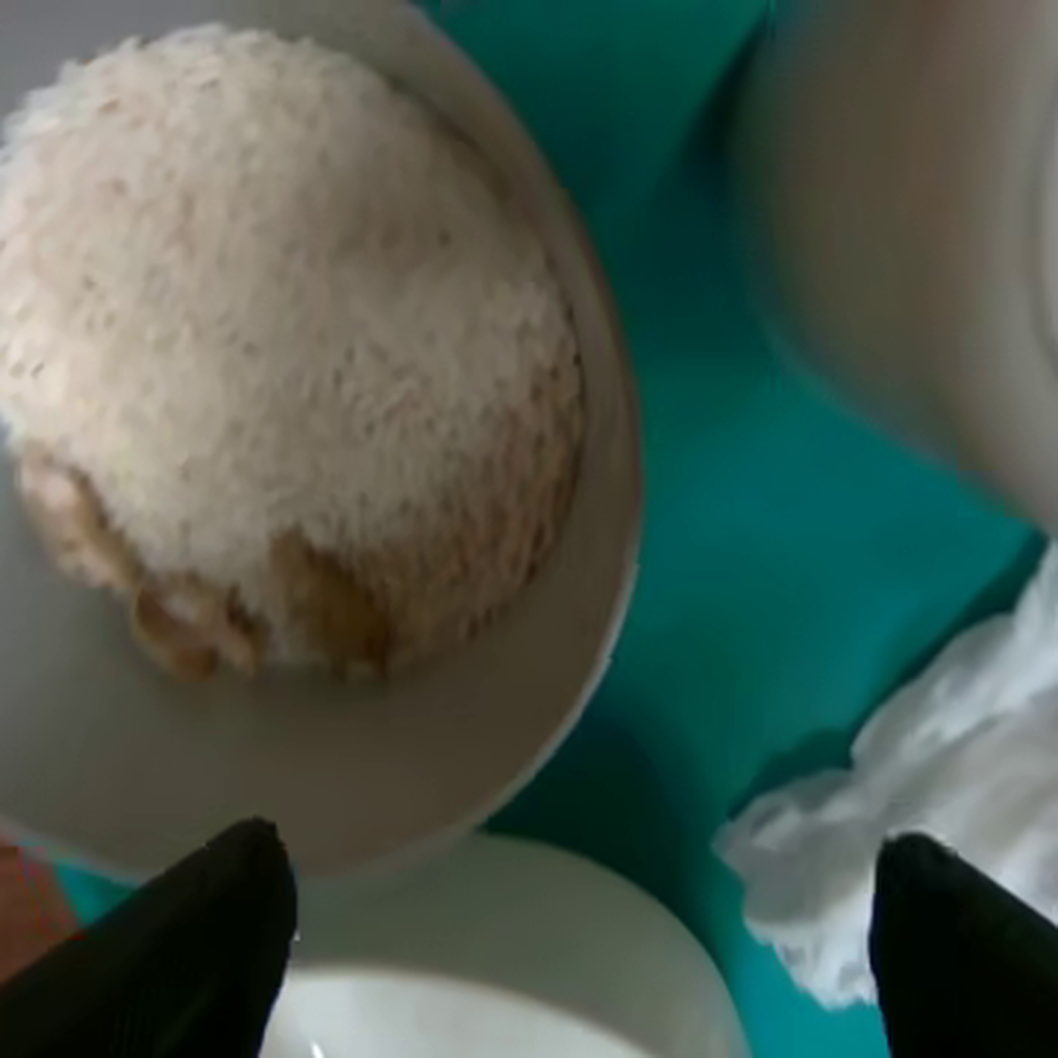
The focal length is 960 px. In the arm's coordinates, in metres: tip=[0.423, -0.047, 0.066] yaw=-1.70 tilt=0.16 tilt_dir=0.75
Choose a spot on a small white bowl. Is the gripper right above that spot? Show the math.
Small white bowl: at (501, 953)
Going straight down, the gripper lands at: (630, 598)
Error right in the image: about -0.013 m
Error up in the image: about -0.032 m
Image right, in the arm's axes = (cos(yaw), sin(yaw)) = (cos(-1.70), sin(-1.70)) = (-0.129, -0.992)
Image up, in the arm's axes = (-sin(yaw), cos(yaw)) = (0.992, -0.129)
Move = error right * image right + error up * image up = -0.013 * (-0.129, -0.992) + (-0.032) * (0.992, -0.129) = (-0.030, 0.017) m
New position = tip + move = (0.423, -0.047) + (-0.030, 0.017) = (0.393, -0.030) m
Length of the move = sqrt((-0.030)^2 + 0.017^2) = 0.034 m
Lined up (within 0.02 m)? 0.034 >= 0.02, so no
